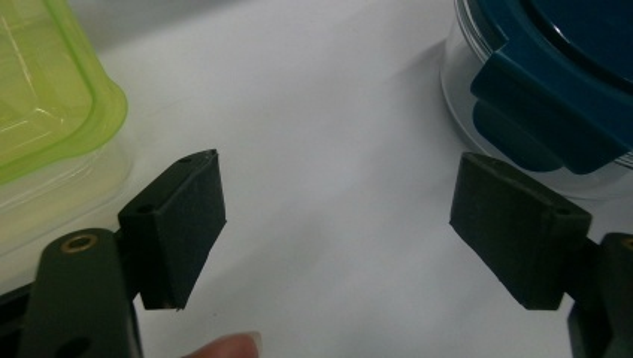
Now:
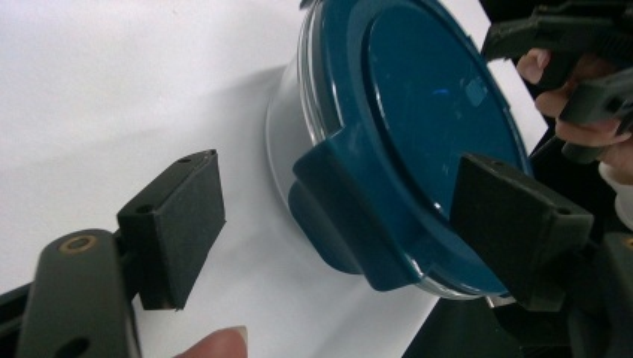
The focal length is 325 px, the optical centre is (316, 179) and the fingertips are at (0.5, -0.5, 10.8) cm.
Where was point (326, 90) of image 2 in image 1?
[485, 21]
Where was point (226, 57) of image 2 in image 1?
[397, 47]
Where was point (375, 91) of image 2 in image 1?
[536, 8]
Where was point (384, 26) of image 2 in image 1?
out of view
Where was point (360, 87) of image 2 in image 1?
[519, 9]
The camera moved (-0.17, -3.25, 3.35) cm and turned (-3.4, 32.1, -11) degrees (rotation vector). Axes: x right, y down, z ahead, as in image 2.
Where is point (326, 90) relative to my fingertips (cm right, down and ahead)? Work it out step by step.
In image 1: (485, 21)
Lens distortion: small
With the camera's turn undone = (485, 21) rotated by (3.4, -32.1, 11) degrees = (317, 34)
Shift in y = 34 − 90 = -56 px
Pixels from centre = 34 − 179 = -145 px
Depth = (focal length × move down − pixels from centre × move ahead) ÷ shift = (325 × (-3.25) − (-145) × 3.35) ÷ (-56) = (-1056.25 − (-485.75)) ÷ (-56) = -570.5 ÷ (-56) = 10.2 cm
Right of the camera = (x − centre x) × depth ÷ focal length = (326 − 316) × 10.2 ÷ 325 = 0.3 cm
Down from the camera = (y − centre y) × depth ÷ focal length = (90 − 179) × 10.2 ÷ 325 = -2.8 cm
From the fingertips = (right, down, depth) − fingertips = (0.3, -2.8, 10.2) − (0.5, -0.5, 10.8) = (-0.2, -2.3, -0.6) cm
Between the fingers? no
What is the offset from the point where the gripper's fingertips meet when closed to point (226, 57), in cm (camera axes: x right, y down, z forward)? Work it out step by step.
In image 1: (397, 47)
Lens distortion: small
With the camera's turn undone = (397, 47) rotated by (3.4, -32.1, 11) degrees = (238, 24)
Shift in y = 24 − 57 = -33 px
Pixels from centre = 24 − 179 = -155 px
Depth = (focal length × move down − pixels from centre × move ahead) ÷ shift = (325 × (-3.25) − (-155) × 3.35) ÷ (-33) = (-1056.25 − (-519.25)) ÷ (-33) = -537 ÷ (-33) = 16.3 cm
Right of the camera = (x − centre x) × depth ÷ focal length = (226 − 316) × 16.3 ÷ 325 = -4.5 cm
Down from the camera = (y − centre y) × depth ÷ focal length = (57 − 179) × 16.3 ÷ 325 = -6.1 cm
From the fingertips = (right, down, depth) − fingertips = (-4.5, -6.1, 16.3) − (0.5, -0.5, 10.8) = (-5.0, -5.6, 5.5) cm
Between the fingers? no
